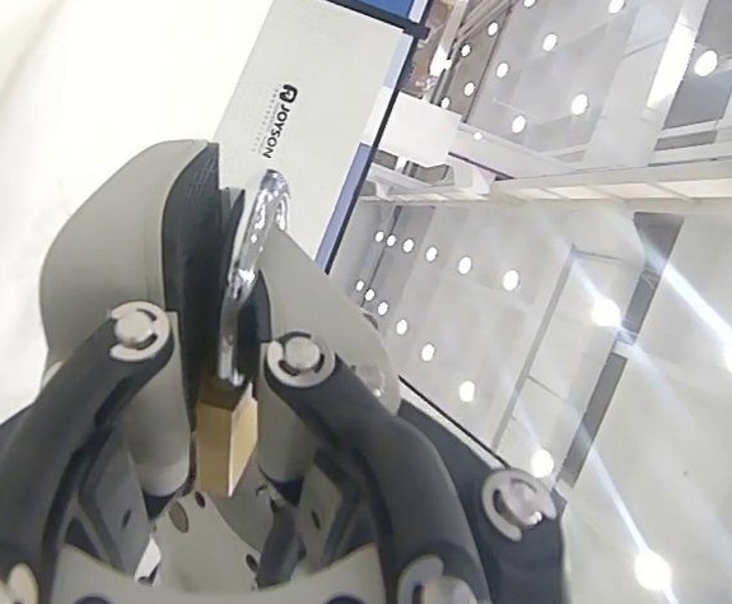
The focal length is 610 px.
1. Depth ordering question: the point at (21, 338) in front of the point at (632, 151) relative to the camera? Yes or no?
yes
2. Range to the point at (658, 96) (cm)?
652
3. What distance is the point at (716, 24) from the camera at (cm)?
618
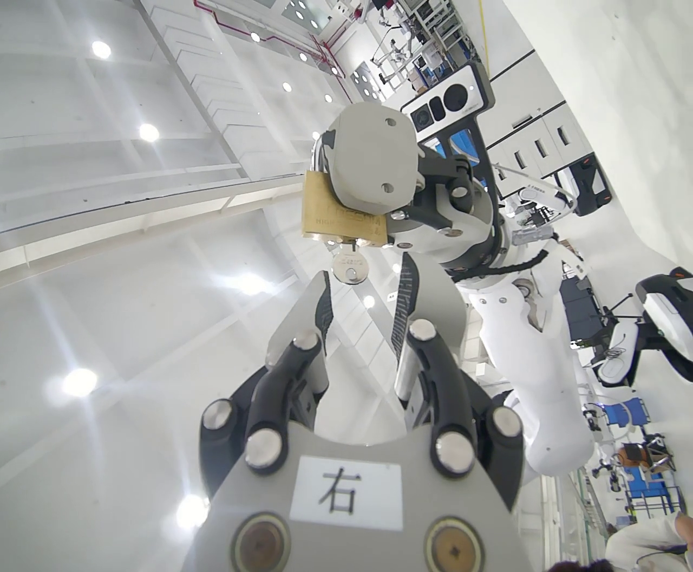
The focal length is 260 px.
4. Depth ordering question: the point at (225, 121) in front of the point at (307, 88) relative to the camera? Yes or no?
yes
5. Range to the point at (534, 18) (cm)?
29
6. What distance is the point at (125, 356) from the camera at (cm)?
202
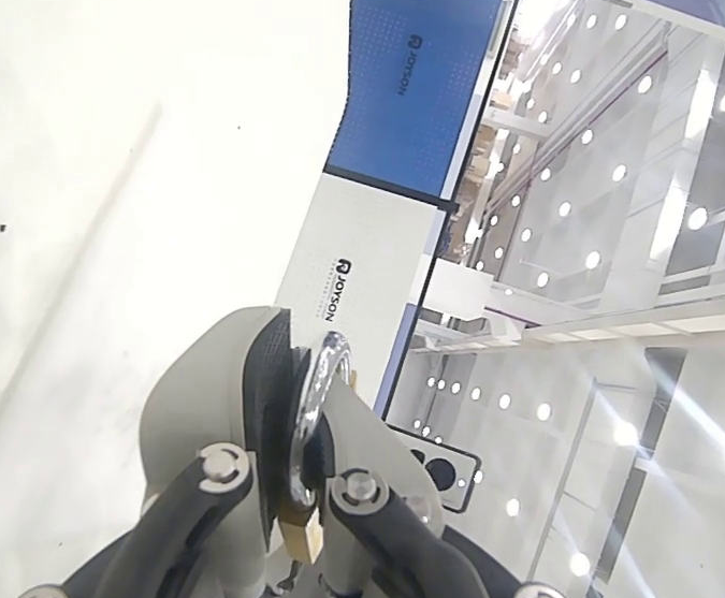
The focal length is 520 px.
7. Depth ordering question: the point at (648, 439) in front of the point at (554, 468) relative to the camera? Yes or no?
yes
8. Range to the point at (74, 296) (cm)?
20
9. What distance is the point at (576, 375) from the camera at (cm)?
742
